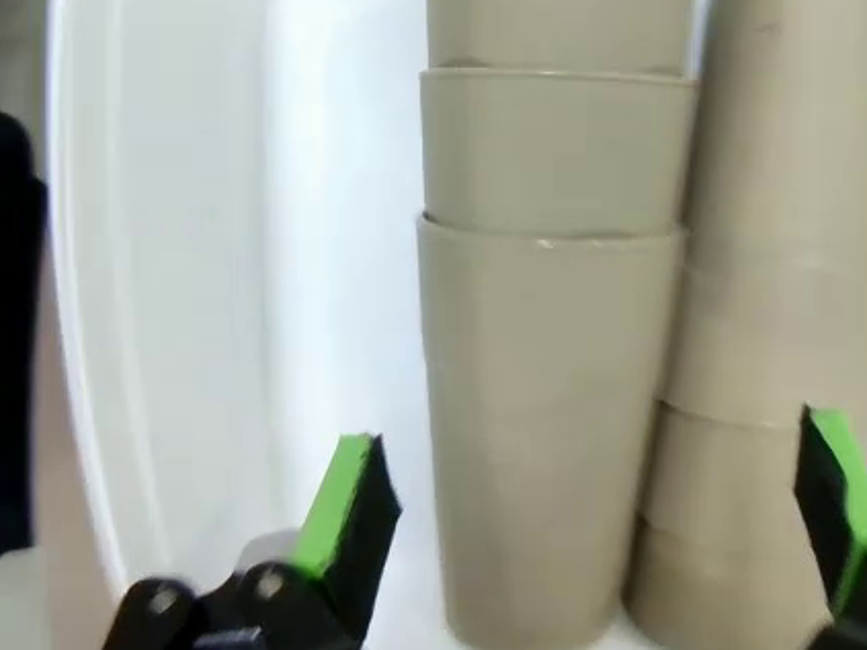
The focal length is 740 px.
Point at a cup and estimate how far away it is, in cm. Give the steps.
Location: (531, 152)
Edges: (551, 233), (558, 73)
Size in pixels = √((558 − 551)² + (233 − 73)²) = 160 px
Actual size ≈ 4.1 cm
Depth = focal length × actual size / size in pixels = 740 × 4.1 / 160 = 19.0 cm
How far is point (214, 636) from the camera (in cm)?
8.6
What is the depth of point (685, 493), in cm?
22.4
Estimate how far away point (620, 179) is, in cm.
19.4
